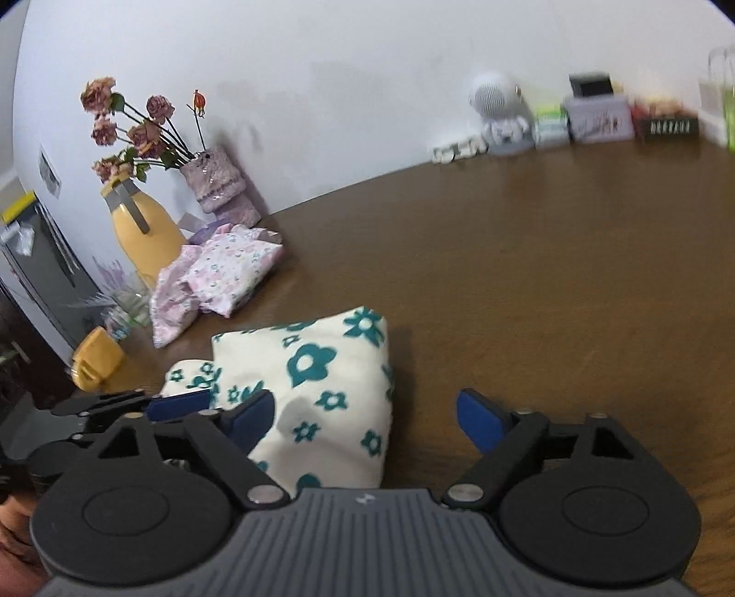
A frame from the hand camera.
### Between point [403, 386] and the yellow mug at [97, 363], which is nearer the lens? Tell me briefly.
The closer one is point [403, 386].

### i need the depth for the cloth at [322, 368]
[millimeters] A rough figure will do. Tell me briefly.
175 mm, roughly.

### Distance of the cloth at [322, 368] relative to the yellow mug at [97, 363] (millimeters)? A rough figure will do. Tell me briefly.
Roughly 596 mm in a straight line.

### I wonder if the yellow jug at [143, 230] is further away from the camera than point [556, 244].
yes

